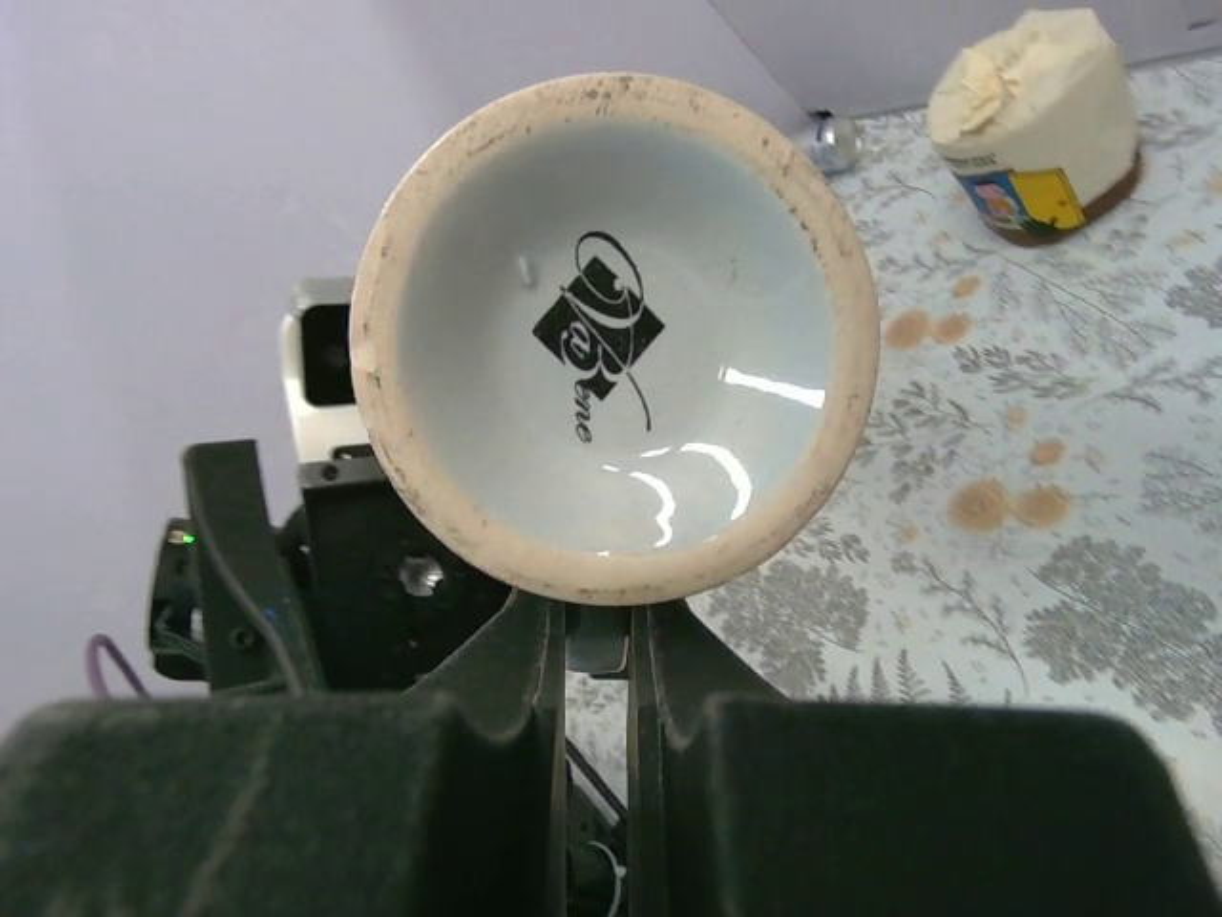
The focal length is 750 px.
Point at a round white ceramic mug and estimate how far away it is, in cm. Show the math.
Position in the image: (617, 304)
Endpoints: (614, 75), (614, 604)
Size in pixels = 604 - 75 = 529 px
Real size ≈ 6.5 cm
Depth = focal length * real size / size in pixels = 750 * 6.5 / 529 = 9.2 cm
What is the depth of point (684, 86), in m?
0.09
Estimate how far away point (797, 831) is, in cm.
3.0
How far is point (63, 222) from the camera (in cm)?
57.3
